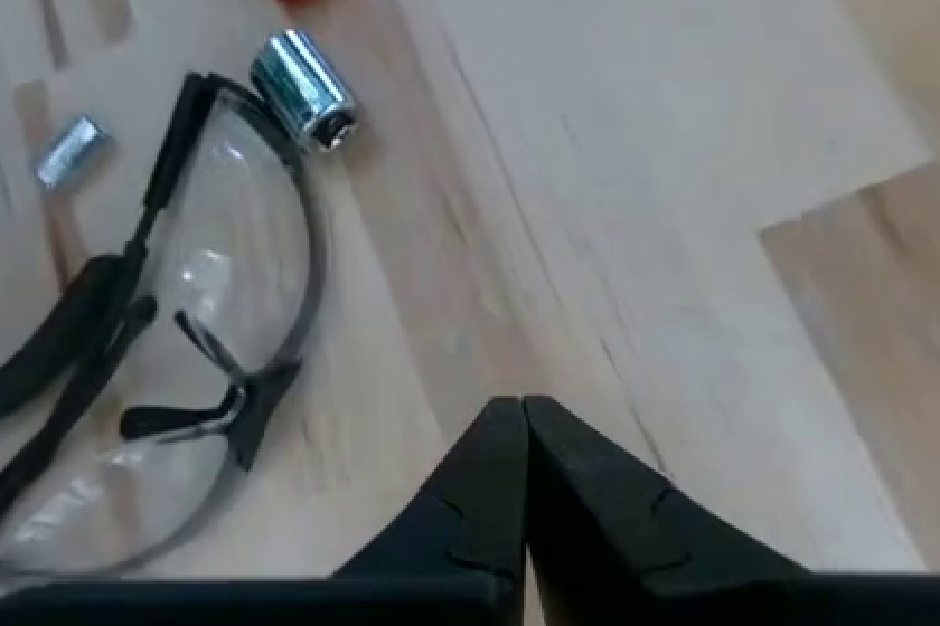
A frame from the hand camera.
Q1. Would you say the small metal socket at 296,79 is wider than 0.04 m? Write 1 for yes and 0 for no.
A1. 0

